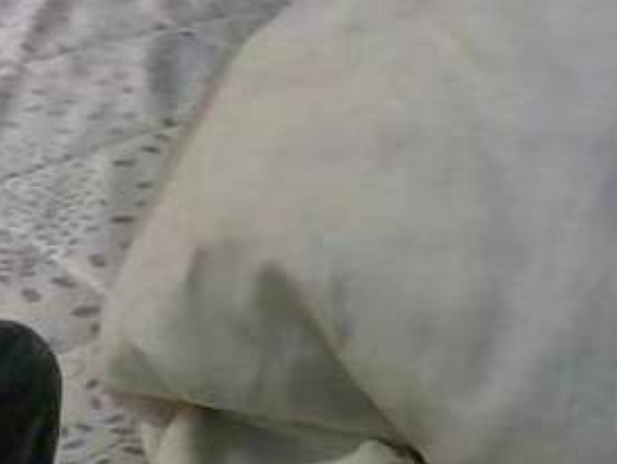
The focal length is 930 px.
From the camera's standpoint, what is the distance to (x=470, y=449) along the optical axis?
0.17m

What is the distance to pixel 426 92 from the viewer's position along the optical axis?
0.17 m

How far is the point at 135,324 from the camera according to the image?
19.8 cm

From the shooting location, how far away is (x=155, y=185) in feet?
1.18

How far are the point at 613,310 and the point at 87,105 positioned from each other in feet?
1.03

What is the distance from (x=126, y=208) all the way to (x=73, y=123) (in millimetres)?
78

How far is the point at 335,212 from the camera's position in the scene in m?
0.17

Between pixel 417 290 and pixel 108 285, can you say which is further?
pixel 108 285

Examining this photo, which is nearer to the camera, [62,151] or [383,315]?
[383,315]

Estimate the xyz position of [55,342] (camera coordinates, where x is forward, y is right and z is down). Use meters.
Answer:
(0.269, -0.074, 0.032)

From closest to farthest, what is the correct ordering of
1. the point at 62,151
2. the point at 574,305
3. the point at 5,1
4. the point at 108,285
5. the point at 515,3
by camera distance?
the point at 574,305, the point at 515,3, the point at 108,285, the point at 62,151, the point at 5,1

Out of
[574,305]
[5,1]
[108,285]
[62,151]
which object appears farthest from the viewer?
[5,1]

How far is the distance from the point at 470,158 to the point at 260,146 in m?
0.04

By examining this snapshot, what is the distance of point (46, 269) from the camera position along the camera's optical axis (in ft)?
0.99

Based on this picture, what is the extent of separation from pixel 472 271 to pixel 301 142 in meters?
0.04

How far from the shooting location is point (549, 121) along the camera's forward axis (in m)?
0.16

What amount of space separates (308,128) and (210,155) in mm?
28

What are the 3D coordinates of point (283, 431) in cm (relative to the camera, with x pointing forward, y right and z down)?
(19.5, -0.5, 4.3)

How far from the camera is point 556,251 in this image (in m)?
0.15

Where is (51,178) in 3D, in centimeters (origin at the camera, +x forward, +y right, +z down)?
(35.5, -9.8, -2.0)

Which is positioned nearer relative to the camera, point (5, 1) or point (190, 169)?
point (190, 169)

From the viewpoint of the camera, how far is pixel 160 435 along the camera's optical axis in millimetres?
206

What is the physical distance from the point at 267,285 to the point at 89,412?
92mm
